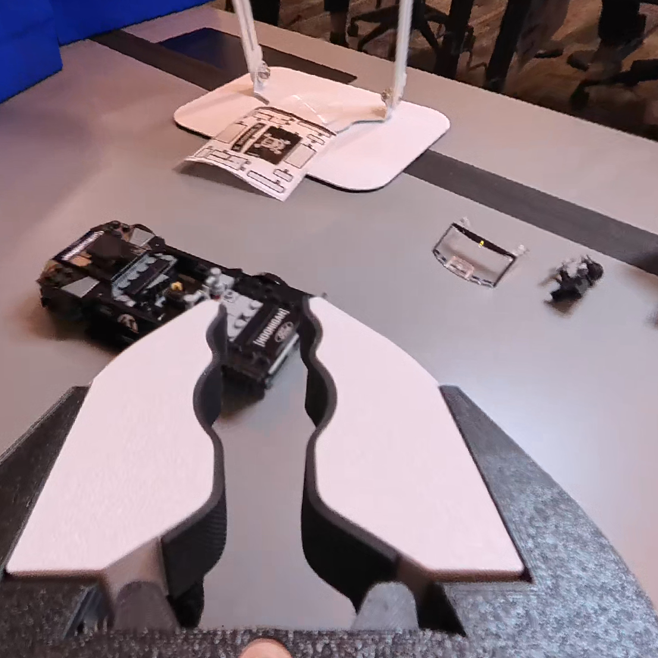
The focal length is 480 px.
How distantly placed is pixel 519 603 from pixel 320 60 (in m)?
0.61

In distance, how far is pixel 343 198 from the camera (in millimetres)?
378

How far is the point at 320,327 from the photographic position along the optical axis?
114 millimetres

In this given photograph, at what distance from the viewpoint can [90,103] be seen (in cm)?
46.0

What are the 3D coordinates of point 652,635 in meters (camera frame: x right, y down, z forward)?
(0.037, 0.036, 0.062)

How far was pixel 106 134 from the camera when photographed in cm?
42.0

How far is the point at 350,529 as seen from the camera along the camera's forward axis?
0.07 m

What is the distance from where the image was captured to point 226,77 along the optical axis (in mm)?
522

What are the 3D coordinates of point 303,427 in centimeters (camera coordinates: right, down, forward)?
(-1.5, 4.9, 23.7)

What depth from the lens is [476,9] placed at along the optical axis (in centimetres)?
319.3

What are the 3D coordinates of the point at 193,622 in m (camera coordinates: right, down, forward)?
(-0.053, 0.111, 0.174)

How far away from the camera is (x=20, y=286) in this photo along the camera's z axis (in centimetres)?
28.3

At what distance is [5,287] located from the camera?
0.919 ft
